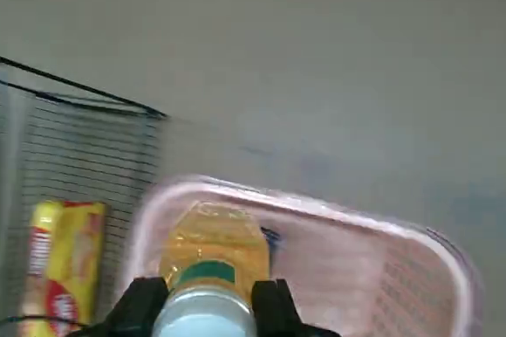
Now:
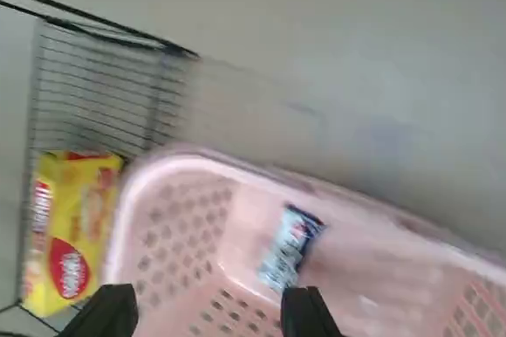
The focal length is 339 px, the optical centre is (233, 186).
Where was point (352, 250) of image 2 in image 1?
[305, 252]
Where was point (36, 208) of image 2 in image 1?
[34, 252]
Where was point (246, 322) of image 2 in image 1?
hidden
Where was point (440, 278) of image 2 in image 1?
[369, 262]
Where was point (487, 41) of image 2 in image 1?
[368, 97]
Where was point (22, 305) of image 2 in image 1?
out of view
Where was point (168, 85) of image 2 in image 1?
[144, 140]
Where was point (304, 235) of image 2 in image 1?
[268, 245]
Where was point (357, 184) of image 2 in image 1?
hidden
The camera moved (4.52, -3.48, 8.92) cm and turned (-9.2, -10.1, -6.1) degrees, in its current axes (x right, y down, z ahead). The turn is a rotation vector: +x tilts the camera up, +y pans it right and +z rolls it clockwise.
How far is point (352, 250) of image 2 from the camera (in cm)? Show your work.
Same point in image 1: (305, 252)
Lens distortion: small
Corrected for the turn = (305, 252) rotated by (9.2, 10.1, 6.1) degrees = (363, 209)
Disparity in y = 209 - 250 = -41 px
Pixels from centre = 209 - 186 = 23 px
Depth = (focal length × move down - pixels from centre × move ahead) / disparity = (339 × (-3.48) - 23 × 8.92) / (-41) = (-1179.72 - 205.16) / (-41) = -1384.88 / (-41) = 33.8 cm
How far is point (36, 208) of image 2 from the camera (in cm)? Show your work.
Same point in image 1: (34, 252)
Lens distortion: small
Corrected for the turn = (34, 252) rotated by (9.2, 10.1, 6.1) degrees = (107, 177)
Disparity in x = 107 - 36 = 71 px
Pixels from centre = 107 - 233 = -126 px
Depth = (focal length × move right - pixels from centre × move ahead) / disparity = (339 × 4.52 - (-126) × 8.92) / 71 = (1532.28 - (-1123.92)) / 71 = 2656.2 / 71 = 37.4 cm
